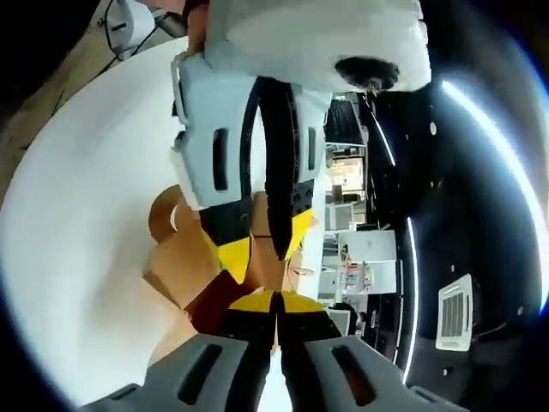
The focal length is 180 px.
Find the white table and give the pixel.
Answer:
(77, 215)

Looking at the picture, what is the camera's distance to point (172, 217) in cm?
17.8

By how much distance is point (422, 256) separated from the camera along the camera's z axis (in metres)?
2.65

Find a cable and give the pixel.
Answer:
(106, 33)

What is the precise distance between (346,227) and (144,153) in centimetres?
275.2

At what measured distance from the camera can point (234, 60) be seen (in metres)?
0.04

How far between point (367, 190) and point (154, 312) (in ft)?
18.57

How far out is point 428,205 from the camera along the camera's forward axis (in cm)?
254.1

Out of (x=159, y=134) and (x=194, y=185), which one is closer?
(x=194, y=185)

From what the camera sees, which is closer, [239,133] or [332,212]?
[239,133]

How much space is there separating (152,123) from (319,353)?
23.1cm

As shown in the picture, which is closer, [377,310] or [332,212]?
[332,212]

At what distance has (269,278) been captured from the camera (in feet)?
0.88

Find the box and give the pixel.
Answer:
(180,257)

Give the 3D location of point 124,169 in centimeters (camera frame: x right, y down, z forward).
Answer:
(-14.4, -3.5, 12.4)

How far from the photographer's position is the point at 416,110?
2396mm

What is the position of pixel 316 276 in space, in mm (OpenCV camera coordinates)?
(213, 381, 923)

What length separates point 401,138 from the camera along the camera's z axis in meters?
3.33

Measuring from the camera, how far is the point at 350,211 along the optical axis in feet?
8.64

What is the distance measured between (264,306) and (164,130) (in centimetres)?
20.3
